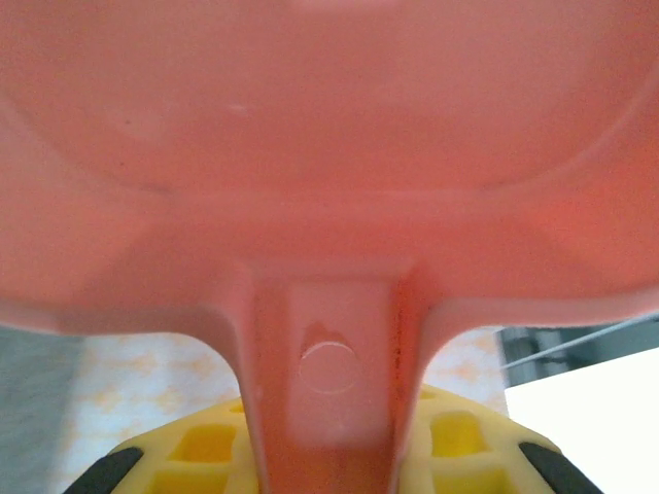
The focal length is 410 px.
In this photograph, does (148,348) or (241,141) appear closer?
(241,141)

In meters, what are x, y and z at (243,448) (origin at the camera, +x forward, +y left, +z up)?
(0.066, 0.013, -0.033)

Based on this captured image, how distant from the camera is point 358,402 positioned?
0.210ft

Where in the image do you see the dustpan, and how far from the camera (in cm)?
[330,124], 7.5 cm

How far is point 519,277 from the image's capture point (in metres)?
0.06

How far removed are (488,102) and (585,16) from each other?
0.02 meters

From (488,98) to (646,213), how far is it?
3.2cm

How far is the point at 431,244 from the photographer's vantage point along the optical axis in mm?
66

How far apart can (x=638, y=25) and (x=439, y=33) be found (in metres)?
0.03

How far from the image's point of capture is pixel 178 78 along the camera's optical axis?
0.240 feet

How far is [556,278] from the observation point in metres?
0.06

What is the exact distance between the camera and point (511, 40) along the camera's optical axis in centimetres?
7.0

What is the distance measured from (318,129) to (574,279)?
1.94 inches

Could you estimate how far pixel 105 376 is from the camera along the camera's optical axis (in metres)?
0.85

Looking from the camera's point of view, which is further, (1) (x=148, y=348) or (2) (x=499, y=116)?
(1) (x=148, y=348)

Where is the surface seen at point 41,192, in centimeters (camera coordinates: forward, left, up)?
(7.2, 5.0, 1.0)

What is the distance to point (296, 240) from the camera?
66 millimetres
